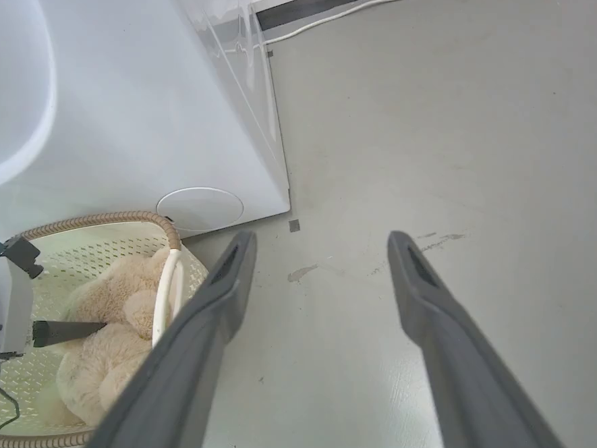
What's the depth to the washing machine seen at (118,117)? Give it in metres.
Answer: ~0.306 metres.
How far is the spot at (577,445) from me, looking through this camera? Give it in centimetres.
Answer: ~31.3 centimetres.
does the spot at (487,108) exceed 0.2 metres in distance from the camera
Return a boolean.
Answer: True
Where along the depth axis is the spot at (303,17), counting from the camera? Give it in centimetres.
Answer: ~77.5 centimetres.
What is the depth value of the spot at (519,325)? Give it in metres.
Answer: ~0.379 metres.
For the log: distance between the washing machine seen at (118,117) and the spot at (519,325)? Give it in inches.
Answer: ~19.3 inches.
